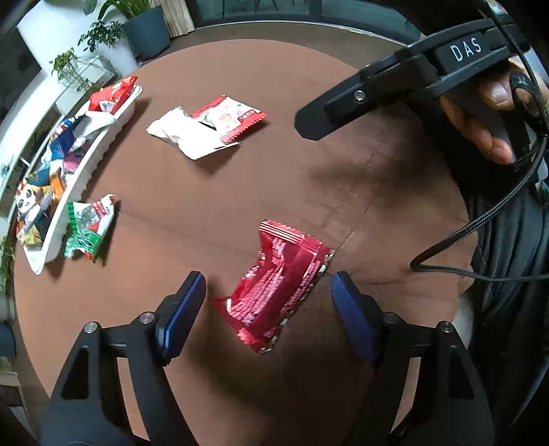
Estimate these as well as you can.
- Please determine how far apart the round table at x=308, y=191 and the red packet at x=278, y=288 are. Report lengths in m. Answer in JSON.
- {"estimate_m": 0.081}
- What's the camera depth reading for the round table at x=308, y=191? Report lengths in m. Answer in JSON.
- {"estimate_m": 0.168}
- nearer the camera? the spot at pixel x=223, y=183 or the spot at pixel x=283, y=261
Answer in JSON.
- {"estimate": "spot at pixel x=283, y=261"}
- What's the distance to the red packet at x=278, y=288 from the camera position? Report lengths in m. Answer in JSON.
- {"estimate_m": 0.130}
